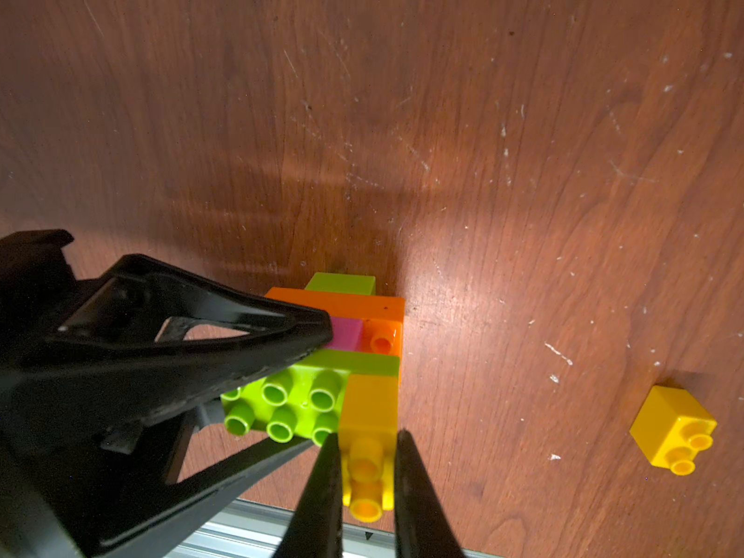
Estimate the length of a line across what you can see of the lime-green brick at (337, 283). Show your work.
Actual size ≈ 3.2 cm
Opposite edges: (309, 281), (374, 286)
Apparent size = √((374 − 309)² + (286 − 281)²) = 65 px
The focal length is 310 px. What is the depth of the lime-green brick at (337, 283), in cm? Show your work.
Depth = focal length × actual size ÷ apparent size = 310 × 3.2 ÷ 65 = 15.3 cm
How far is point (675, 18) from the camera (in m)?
0.103
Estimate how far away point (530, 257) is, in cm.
14.1
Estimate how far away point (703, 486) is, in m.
0.179
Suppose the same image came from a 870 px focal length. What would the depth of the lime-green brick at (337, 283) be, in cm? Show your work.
Depth = focal length × actual size ÷ apparent size = 870 × 3.2 ÷ 65 = 42.8 cm
